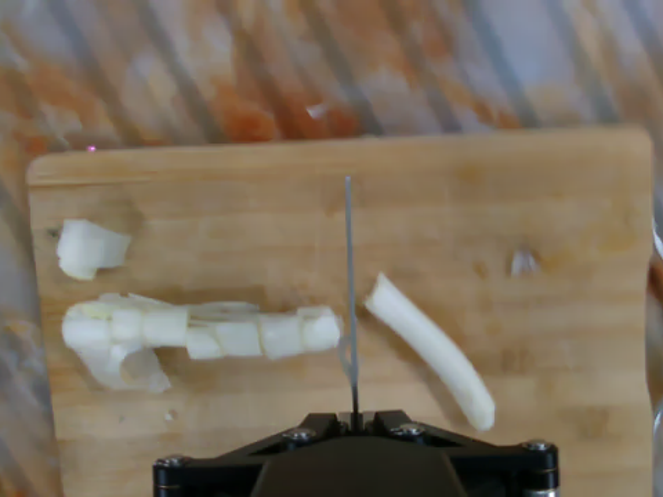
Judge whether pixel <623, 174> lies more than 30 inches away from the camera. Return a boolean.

False

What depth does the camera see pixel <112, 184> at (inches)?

13.7 inches

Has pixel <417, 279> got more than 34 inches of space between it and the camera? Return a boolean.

False

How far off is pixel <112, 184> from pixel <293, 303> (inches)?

4.6 inches

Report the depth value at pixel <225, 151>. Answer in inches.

13.6 inches

